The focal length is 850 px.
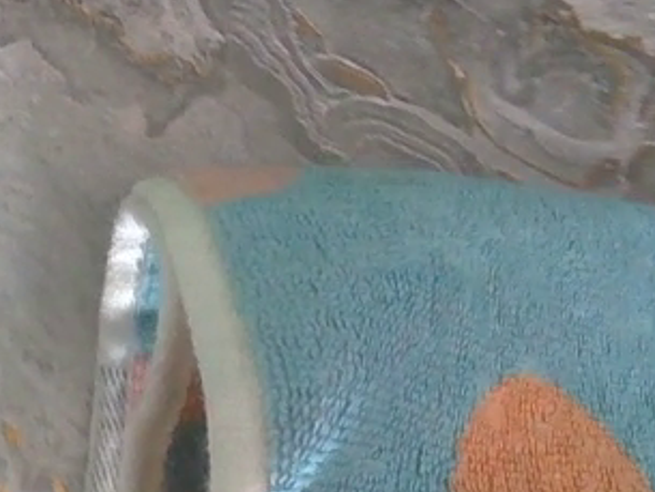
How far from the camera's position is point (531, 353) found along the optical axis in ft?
0.451

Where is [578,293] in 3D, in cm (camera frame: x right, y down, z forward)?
(4.2, 0.8, 15.0)

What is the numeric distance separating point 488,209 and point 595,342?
2.8 centimetres

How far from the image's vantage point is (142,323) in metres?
0.151

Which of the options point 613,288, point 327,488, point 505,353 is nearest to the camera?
point 327,488

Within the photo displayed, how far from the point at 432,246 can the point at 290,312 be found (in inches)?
1.26

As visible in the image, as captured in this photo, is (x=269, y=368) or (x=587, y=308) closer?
(x=269, y=368)

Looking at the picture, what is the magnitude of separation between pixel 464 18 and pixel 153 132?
0.233ft

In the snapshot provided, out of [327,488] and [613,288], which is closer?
[327,488]

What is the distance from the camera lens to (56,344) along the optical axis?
15.2 cm

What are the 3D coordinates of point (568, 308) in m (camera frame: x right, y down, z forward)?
(0.039, 0.011, 0.147)

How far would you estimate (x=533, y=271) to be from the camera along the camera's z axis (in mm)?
147

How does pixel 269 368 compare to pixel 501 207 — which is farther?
pixel 501 207

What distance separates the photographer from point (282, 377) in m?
0.110

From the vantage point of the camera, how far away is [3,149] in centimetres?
14.7

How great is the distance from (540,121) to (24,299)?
0.116 metres

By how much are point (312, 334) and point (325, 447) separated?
0.016 m

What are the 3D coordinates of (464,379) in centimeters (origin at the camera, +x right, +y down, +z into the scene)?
(2.0, 2.0, 12.8)

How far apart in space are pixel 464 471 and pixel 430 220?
0.042 metres

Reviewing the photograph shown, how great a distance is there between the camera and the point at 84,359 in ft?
0.505

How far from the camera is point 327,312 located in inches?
4.70

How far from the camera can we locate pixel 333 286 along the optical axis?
12.2 centimetres

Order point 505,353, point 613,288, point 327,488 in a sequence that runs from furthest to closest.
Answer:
point 613,288
point 505,353
point 327,488
